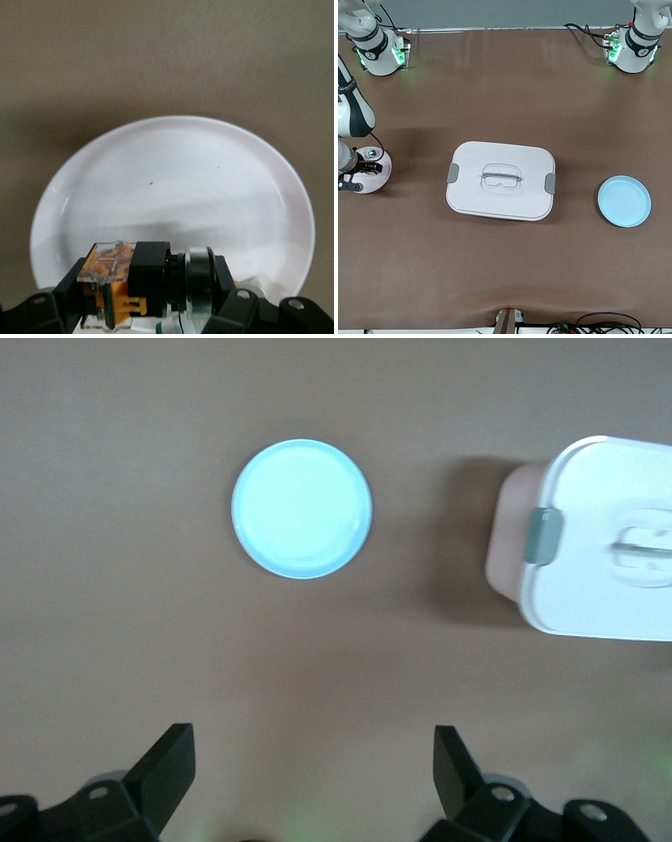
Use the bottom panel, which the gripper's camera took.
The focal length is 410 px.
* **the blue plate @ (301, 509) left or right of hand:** left
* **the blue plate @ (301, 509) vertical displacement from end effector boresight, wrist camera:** 14.4 cm up
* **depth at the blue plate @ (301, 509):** 56.5 cm
